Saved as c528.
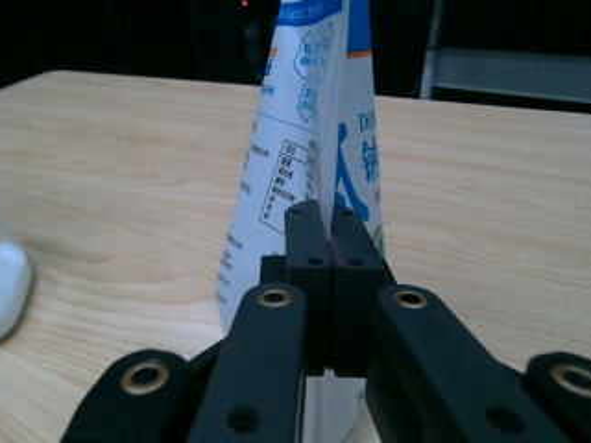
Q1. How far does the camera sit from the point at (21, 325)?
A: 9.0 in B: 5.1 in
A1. A: 9.0 in

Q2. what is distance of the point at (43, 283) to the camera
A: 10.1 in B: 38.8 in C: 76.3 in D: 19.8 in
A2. A: 10.1 in

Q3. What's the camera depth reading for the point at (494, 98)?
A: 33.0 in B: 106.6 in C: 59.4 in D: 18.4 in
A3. C: 59.4 in

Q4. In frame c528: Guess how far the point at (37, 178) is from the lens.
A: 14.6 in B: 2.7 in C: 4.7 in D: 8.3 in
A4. A: 14.6 in

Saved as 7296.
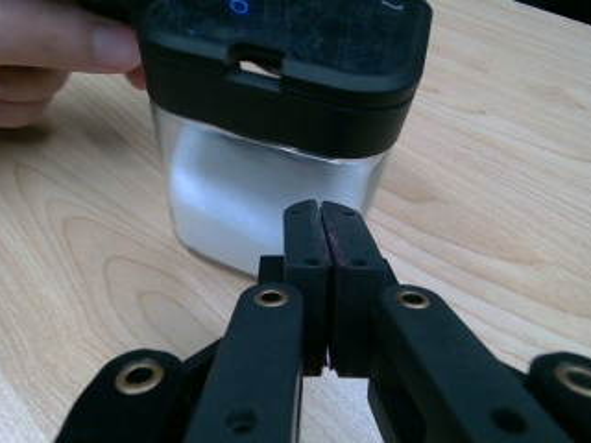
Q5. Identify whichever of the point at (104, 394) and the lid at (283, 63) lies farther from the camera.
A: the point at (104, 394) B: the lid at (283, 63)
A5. B: the lid at (283, 63)

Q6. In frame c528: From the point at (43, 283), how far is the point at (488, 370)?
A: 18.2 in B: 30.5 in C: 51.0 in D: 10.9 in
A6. D: 10.9 in

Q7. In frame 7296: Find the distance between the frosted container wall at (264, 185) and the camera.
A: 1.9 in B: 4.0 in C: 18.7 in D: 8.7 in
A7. B: 4.0 in

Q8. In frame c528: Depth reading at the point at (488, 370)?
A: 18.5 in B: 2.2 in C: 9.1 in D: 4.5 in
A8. B: 2.2 in

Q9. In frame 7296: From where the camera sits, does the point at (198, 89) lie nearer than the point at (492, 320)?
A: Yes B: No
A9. A: Yes

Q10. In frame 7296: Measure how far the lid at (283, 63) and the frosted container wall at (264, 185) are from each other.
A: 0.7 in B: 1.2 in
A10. B: 1.2 in

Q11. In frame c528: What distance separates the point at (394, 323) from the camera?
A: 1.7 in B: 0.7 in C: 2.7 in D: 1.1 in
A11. C: 2.7 in

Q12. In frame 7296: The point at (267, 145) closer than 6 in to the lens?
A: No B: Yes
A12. B: Yes

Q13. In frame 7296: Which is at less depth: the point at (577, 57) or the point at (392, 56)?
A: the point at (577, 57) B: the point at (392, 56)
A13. B: the point at (392, 56)

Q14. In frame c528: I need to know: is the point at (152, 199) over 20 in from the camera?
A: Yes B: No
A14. B: No

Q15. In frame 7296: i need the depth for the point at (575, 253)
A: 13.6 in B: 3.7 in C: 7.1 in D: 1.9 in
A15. C: 7.1 in

